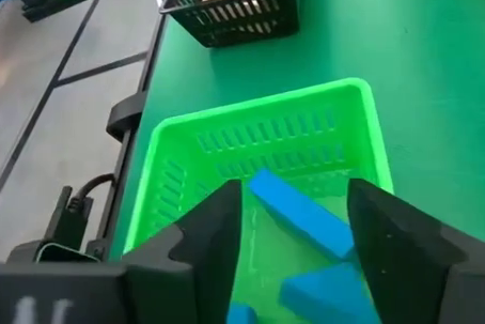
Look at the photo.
Q1. Compute the displacement from the fingertips to the blue blocks near (298, 219) in the end-effector frame. Measure in m.
A1. The fingertips need to go 0.01 m to the right, 0.04 m down and 0.04 m forward.

